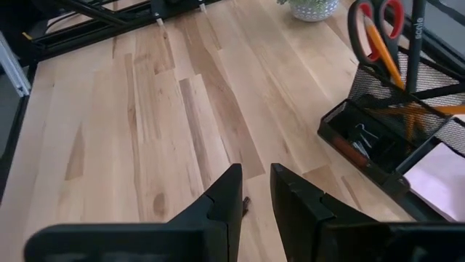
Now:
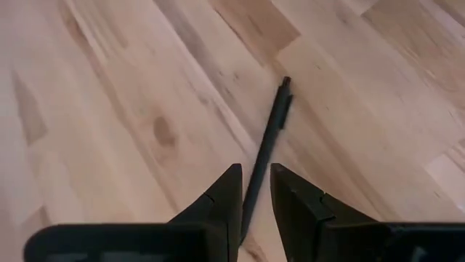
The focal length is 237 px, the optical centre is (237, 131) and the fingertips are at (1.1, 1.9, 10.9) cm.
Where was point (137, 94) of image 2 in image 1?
[153, 172]
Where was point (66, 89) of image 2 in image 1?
[108, 152]
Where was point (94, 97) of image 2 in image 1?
[124, 163]
